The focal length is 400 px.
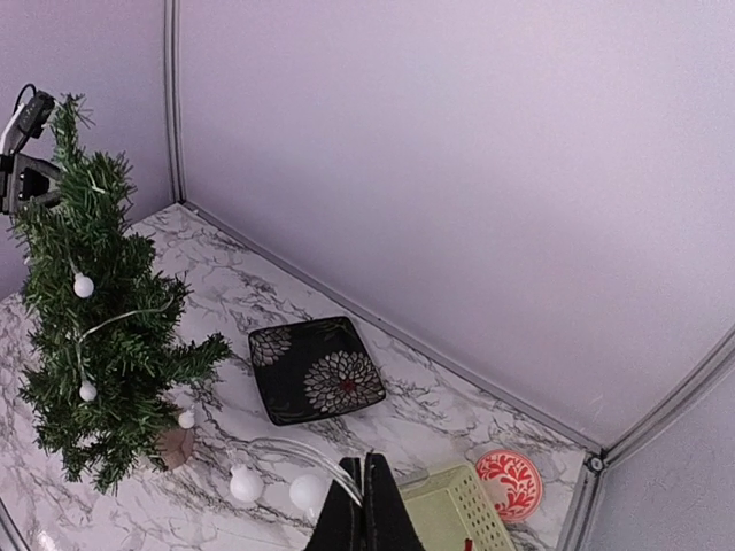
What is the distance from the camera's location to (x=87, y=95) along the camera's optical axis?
0.653m

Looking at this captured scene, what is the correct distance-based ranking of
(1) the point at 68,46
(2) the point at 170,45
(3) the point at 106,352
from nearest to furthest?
(3) the point at 106,352 → (1) the point at 68,46 → (2) the point at 170,45

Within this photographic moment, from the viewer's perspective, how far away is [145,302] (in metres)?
0.298

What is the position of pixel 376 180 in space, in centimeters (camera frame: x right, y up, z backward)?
(3.0, 15.1, -64.1)

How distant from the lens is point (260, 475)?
499mm

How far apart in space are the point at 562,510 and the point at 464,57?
0.695m

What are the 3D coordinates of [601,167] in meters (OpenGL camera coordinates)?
(0.310, 0.134, -0.426)

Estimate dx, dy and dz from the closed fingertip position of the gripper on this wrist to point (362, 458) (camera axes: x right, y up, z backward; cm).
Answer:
(0.6, -22.5, -45.2)

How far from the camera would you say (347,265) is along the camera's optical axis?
0.780 m

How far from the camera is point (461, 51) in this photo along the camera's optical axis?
45.7 cm

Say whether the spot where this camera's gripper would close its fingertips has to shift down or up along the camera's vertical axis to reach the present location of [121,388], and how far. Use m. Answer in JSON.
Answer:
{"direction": "down", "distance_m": 0.050}

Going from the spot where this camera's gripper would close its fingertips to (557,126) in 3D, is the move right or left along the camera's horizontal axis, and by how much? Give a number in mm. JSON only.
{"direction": "right", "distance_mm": 253}

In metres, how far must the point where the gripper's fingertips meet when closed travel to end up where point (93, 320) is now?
0.273

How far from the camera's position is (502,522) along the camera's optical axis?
411mm

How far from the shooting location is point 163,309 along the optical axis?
12.05 inches

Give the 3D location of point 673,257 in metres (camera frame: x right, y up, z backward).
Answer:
(0.422, 0.019, -0.412)

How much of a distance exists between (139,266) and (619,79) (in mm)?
545

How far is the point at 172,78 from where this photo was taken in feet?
2.625

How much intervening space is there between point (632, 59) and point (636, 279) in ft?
0.966

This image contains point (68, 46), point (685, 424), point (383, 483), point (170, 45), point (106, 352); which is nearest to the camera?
point (383, 483)

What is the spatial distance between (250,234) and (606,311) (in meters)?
0.762

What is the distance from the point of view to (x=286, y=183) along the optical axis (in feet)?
2.508

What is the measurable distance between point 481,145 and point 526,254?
17.2 centimetres

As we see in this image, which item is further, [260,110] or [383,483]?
[260,110]

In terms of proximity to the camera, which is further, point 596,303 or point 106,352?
point 596,303

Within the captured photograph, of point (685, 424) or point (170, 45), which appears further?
point (170, 45)

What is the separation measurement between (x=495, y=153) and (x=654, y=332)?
0.359 metres
